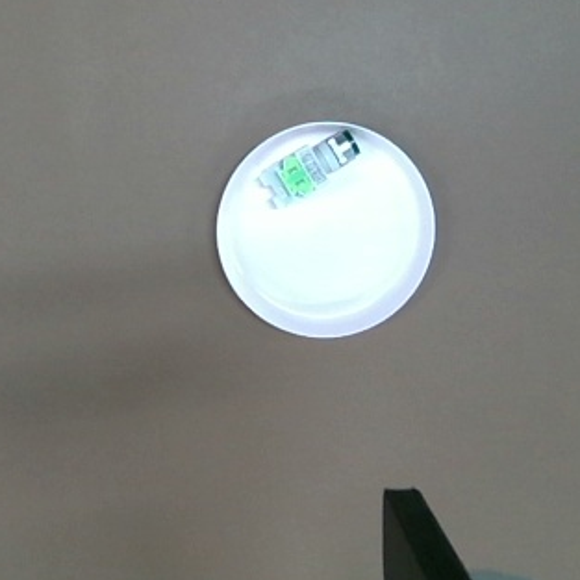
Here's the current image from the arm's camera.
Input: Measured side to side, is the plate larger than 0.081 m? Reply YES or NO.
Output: YES
